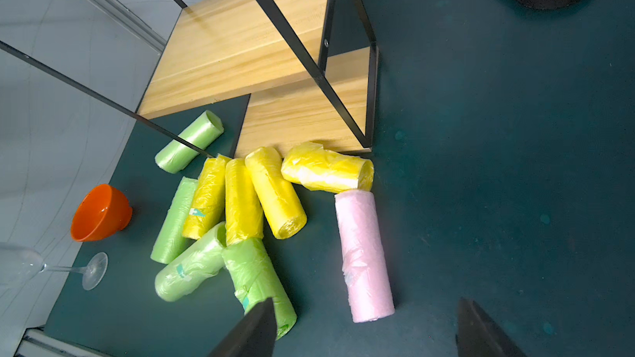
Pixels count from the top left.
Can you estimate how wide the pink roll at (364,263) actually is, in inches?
Approximately 1.9 inches.
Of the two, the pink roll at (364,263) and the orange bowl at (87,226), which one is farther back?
The orange bowl, I'd say.
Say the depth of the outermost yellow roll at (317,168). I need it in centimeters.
Roughly 37.4 centimeters from the viewpoint.
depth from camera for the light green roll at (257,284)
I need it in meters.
That's 0.341 meters.
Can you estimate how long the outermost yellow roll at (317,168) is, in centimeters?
It measures roughly 13.7 centimeters.
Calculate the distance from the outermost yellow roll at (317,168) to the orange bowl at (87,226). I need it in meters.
They're about 0.550 meters apart.
